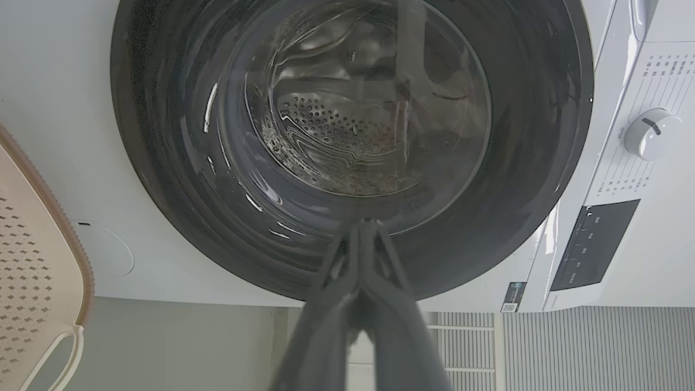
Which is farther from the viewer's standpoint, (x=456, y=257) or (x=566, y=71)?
(x=456, y=257)

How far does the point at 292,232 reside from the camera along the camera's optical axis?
0.519 meters

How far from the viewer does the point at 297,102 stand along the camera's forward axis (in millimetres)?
487

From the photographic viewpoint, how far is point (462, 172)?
1.500ft

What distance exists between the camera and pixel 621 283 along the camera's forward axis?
575 mm

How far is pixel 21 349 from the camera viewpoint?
0.440m

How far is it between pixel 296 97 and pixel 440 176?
20.6cm

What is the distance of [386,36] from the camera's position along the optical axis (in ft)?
1.379

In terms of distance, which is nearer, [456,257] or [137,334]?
[456,257]

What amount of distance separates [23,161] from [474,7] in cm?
47.2

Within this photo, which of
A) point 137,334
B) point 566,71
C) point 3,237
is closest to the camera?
point 566,71

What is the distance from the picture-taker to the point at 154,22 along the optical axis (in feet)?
1.216

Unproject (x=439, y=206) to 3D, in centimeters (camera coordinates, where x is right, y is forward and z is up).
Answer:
(11.9, 48.4, -1.3)

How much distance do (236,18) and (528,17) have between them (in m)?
0.279

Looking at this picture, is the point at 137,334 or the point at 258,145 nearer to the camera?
the point at 258,145

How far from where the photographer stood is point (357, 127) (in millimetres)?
490

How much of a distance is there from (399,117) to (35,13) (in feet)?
1.336

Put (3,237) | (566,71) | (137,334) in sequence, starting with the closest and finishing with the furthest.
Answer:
1. (566,71)
2. (3,237)
3. (137,334)

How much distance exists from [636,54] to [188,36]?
1.478 feet

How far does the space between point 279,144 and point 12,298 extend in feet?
1.259

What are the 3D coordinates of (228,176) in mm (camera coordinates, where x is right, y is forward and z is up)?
(-145, 480, 24)

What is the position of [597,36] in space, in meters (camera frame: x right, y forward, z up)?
(0.246, 0.361, 0.157)

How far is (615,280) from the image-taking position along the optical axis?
569 millimetres
